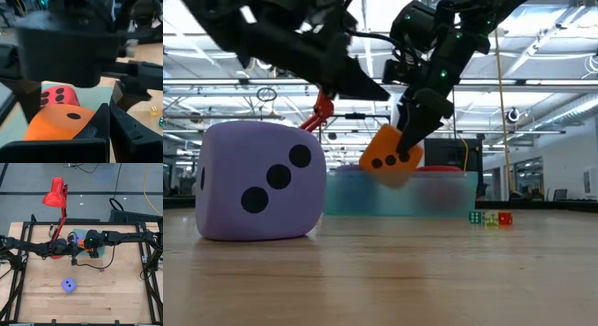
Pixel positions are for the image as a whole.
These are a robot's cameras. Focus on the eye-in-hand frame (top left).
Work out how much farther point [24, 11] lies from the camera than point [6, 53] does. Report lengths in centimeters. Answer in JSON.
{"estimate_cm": 390.0}
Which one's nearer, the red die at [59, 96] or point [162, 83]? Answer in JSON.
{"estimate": "point [162, 83]"}
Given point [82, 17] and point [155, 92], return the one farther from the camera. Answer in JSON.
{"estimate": "point [155, 92]"}
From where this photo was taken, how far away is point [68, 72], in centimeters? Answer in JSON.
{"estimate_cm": 7.9}
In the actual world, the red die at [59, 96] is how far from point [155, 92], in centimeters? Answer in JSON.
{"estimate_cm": 21.3}
